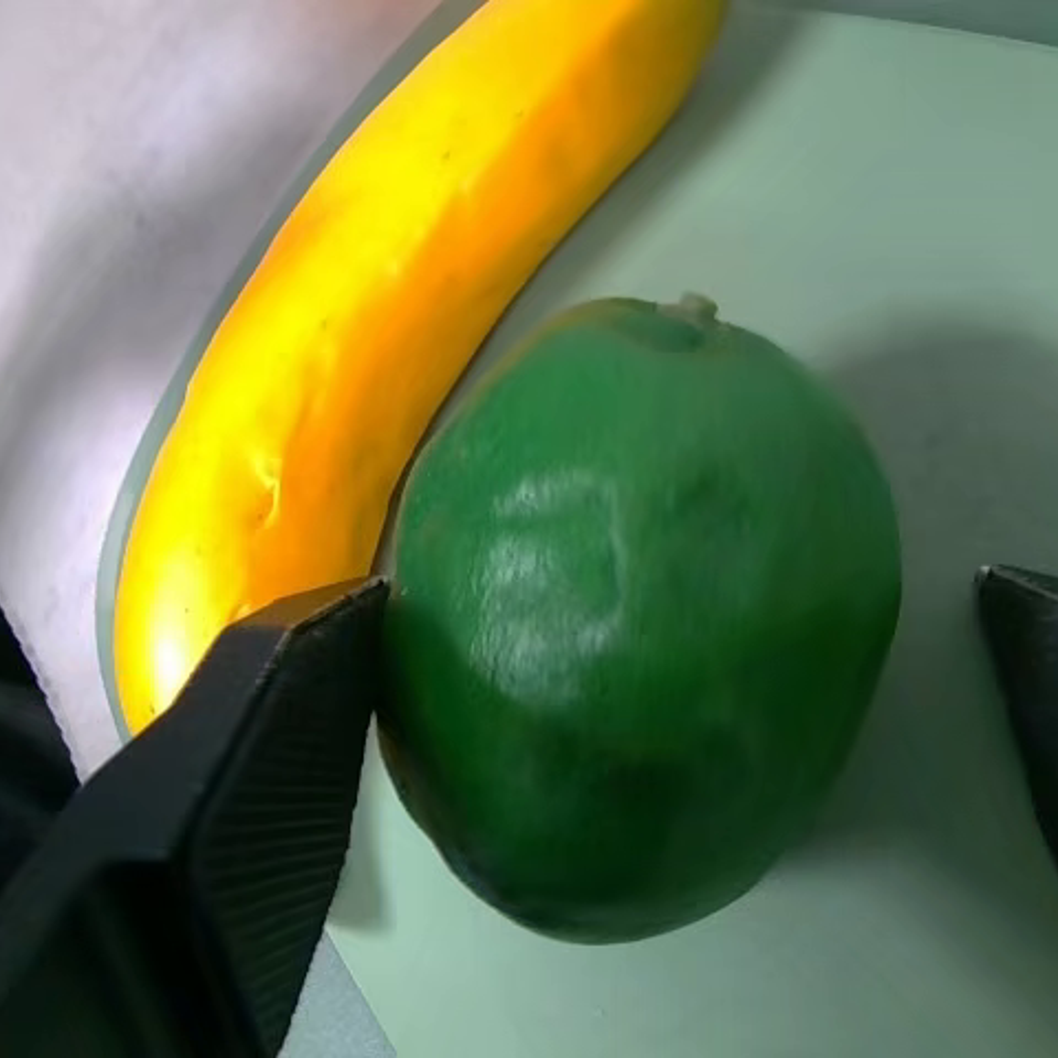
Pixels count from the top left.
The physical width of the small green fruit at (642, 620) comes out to 0.05 metres.
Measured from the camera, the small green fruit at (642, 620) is 0.07 metres away.
